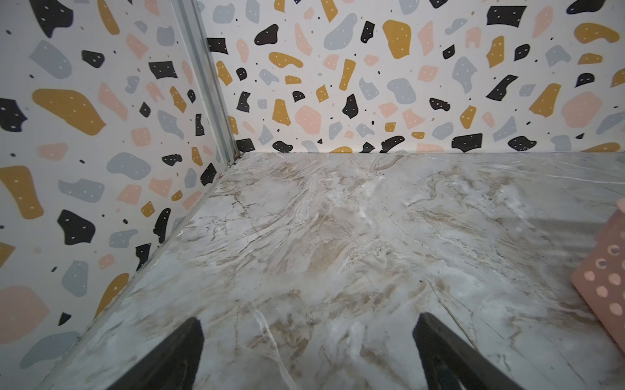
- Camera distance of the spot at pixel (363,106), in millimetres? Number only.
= 442
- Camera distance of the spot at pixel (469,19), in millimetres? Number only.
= 346
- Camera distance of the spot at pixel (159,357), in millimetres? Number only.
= 70
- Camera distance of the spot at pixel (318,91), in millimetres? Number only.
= 439
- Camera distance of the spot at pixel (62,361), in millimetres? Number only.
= 241
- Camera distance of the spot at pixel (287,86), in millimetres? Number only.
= 443
